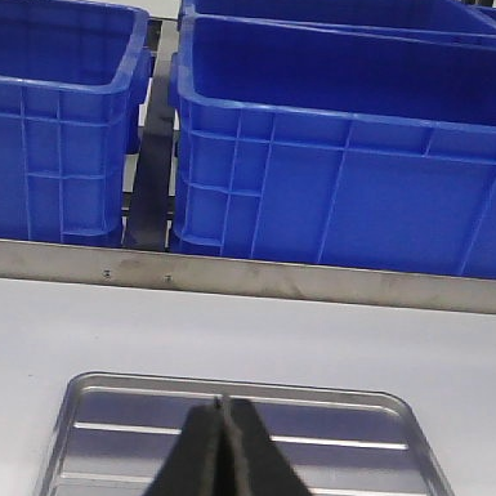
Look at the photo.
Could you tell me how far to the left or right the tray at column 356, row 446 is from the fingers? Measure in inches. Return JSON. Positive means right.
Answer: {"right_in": 3.5}
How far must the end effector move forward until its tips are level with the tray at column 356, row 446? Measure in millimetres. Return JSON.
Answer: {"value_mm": 251}
